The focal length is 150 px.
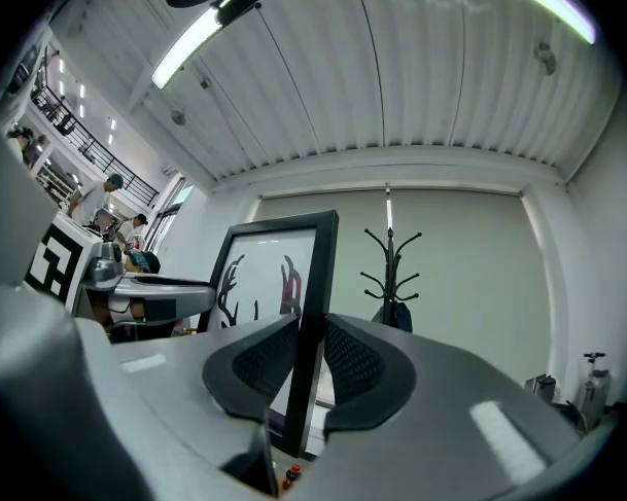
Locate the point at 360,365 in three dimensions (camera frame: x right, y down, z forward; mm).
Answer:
(24, 60, 69)

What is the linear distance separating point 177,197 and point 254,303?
252.83 inches

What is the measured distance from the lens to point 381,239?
1328 millimetres

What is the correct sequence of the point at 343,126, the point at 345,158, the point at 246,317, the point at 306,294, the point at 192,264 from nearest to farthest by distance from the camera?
the point at 306,294 < the point at 246,317 < the point at 343,126 < the point at 345,158 < the point at 192,264

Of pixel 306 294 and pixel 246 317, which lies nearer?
pixel 306 294

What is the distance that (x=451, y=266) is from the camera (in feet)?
3.339

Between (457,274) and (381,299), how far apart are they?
67.0 centimetres

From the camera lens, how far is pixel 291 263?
0.412 feet

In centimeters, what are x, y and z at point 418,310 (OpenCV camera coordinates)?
(78.9, 46.1, 101.1)

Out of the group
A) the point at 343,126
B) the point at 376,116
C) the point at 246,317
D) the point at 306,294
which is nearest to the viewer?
the point at 306,294

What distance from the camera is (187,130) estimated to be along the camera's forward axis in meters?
1.417

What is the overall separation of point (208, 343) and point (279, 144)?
2.064 meters

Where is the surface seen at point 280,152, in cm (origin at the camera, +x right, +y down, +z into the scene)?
(-41.8, -122.9, 172.5)

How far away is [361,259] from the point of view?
1.324 metres

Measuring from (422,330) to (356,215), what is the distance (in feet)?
3.818

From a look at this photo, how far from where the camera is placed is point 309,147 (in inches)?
62.74

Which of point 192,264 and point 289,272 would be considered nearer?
point 289,272

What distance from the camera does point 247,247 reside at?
0.149 m

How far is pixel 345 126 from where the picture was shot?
126.7 cm

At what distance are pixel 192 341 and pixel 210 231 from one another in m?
2.398

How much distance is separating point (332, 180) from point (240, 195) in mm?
1350

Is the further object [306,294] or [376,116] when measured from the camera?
[376,116]

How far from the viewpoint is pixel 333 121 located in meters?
1.253
